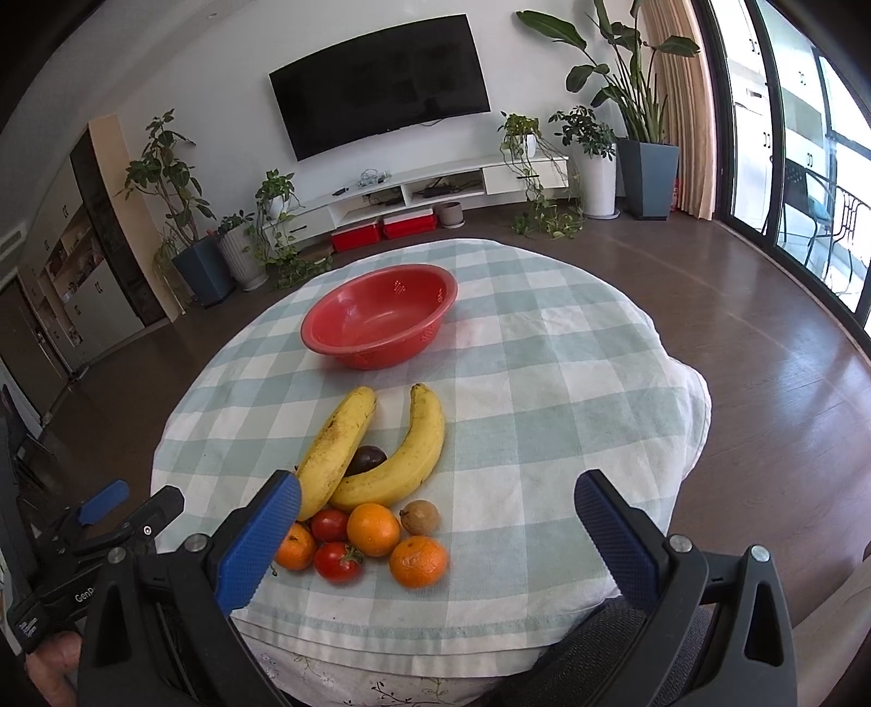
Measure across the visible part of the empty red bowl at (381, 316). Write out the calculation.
Physical size ≈ 17.9 cm
Edges: (308, 348), (458, 288)
Size in pixels = √((458 − 308)² + (348 − 288)²) = 162 px
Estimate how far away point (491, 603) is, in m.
0.178
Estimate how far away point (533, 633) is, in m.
0.147
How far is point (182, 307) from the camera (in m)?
2.441
